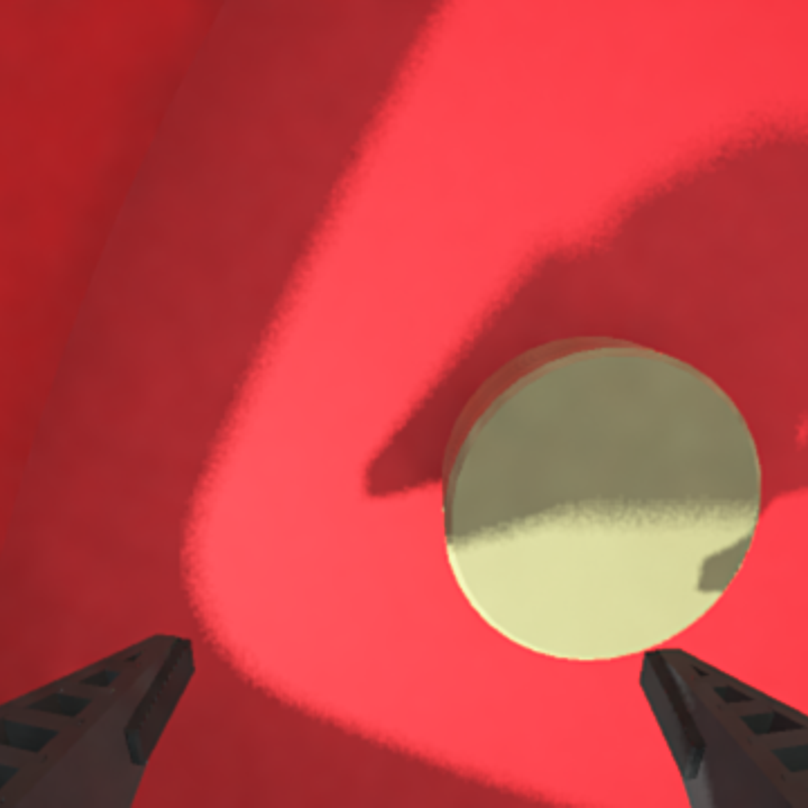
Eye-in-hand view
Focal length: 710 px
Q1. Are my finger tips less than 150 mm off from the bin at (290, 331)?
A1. Yep

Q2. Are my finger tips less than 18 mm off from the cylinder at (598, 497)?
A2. Nope

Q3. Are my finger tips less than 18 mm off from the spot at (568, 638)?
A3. Nope

